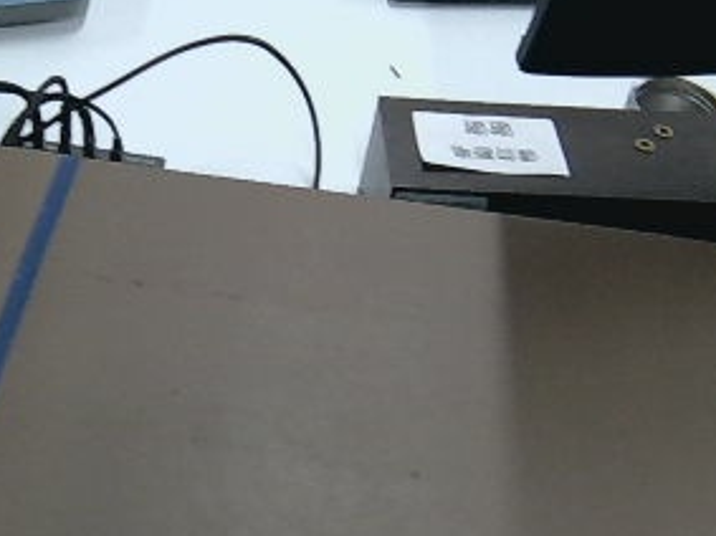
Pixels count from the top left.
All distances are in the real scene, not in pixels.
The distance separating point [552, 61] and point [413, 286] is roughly 15.1cm.
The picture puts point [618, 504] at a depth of 46.3cm.
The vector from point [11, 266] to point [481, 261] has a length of 21.3cm.
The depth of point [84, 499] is 42.4cm.
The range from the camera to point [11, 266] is 50.0cm.
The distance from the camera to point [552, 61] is 60.4cm.
